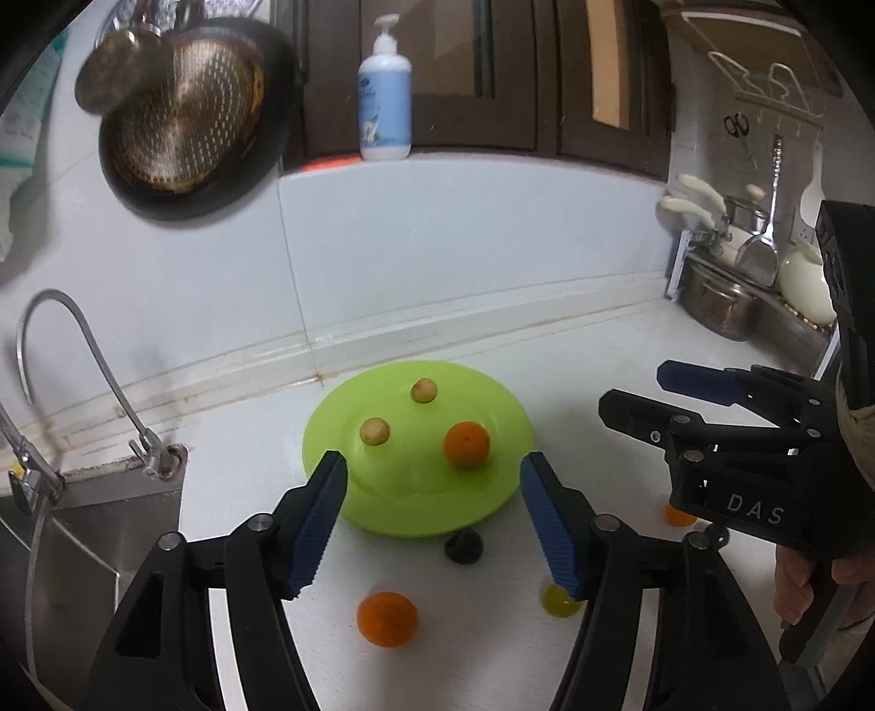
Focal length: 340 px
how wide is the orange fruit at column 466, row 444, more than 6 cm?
no
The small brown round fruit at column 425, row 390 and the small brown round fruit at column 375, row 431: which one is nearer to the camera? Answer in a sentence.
The small brown round fruit at column 375, row 431 is in front.
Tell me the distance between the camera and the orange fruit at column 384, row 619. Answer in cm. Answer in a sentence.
The depth is 16.2 cm.
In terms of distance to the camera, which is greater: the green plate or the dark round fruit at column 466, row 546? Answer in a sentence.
That's the green plate.
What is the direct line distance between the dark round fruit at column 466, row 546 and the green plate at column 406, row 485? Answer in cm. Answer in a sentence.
The distance is about 8.3 cm.
